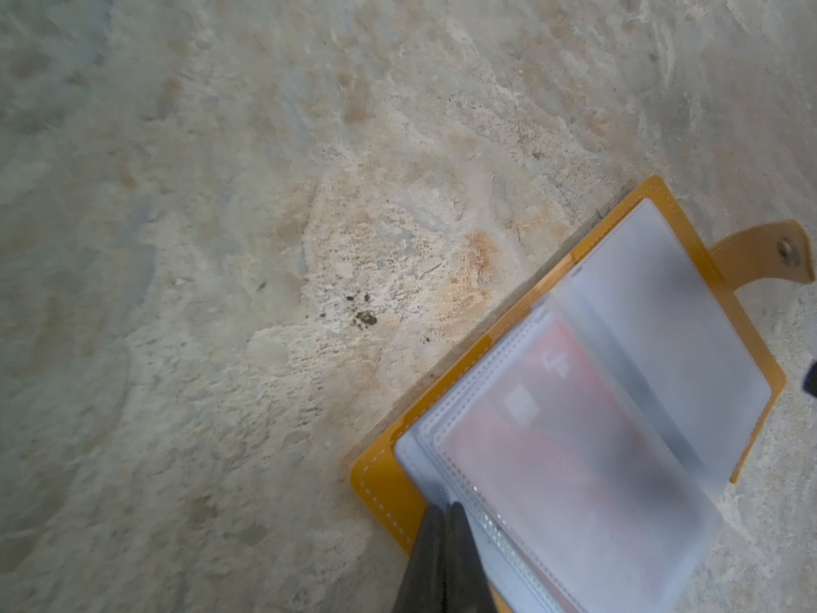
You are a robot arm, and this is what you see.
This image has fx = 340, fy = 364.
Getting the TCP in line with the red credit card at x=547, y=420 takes 3 centimeters right and 2 centimeters up.
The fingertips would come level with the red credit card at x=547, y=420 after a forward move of 2 centimeters.
